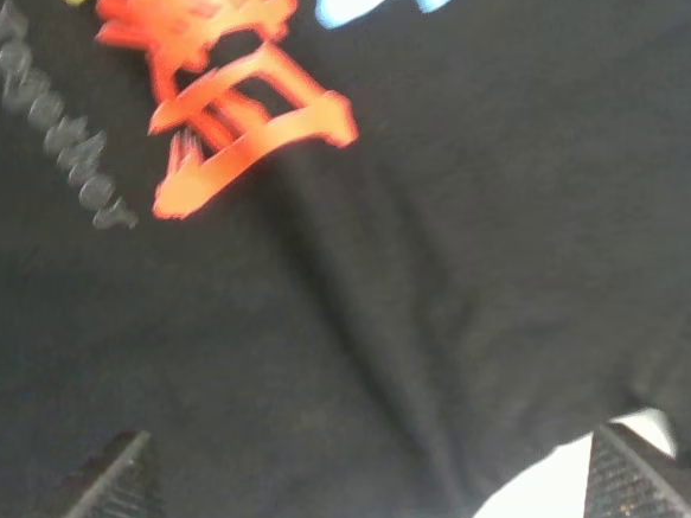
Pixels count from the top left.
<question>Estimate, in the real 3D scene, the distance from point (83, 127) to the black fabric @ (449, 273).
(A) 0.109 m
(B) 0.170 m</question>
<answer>A</answer>
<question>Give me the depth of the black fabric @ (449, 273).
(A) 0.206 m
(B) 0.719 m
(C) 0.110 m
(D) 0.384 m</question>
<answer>A</answer>
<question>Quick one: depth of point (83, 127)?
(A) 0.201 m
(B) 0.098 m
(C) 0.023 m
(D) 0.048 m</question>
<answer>A</answer>
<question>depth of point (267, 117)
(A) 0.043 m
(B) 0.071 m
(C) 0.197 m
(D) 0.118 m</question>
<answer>C</answer>
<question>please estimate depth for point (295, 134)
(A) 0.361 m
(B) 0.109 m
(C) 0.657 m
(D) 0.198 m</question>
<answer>D</answer>
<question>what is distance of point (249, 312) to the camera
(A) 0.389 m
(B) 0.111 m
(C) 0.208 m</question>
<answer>C</answer>
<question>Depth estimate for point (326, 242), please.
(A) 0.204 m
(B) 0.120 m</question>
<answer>A</answer>
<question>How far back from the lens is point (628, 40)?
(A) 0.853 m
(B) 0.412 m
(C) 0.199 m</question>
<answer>C</answer>
